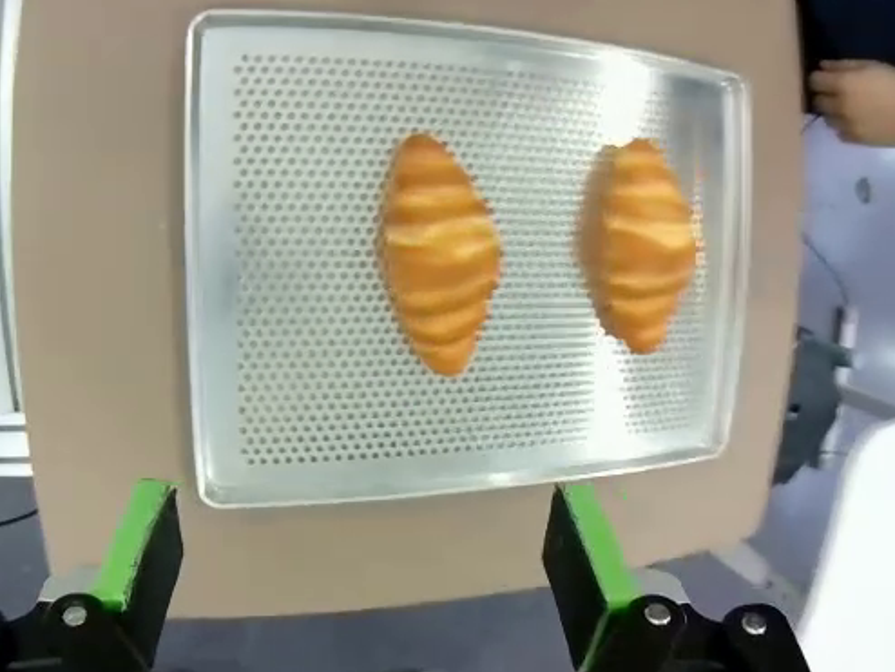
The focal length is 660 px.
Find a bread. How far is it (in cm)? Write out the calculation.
Pixel: (437, 229)
Edge pixels: (407, 138), (470, 359)
Size in the image = sqrt((470 - 407)^2 + (359 - 138)^2) = 230 px
Actual size ≈ 13.8 cm
Depth = focal length * actual size / size in the image = 660 * 13.8 / 230 = 39.6 cm
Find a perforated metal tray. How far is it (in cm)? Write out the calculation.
Pixel: (316, 404)
Edge pixels: (467, 26), (467, 489)
Size in the image = 489 - 26 = 463 px
Actual size ≈ 30.7 cm
Depth = focal length * actual size / size in the image = 660 * 30.7 / 463 = 43.8 cm
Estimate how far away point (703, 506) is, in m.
0.493
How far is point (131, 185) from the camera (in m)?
0.372
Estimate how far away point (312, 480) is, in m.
0.418
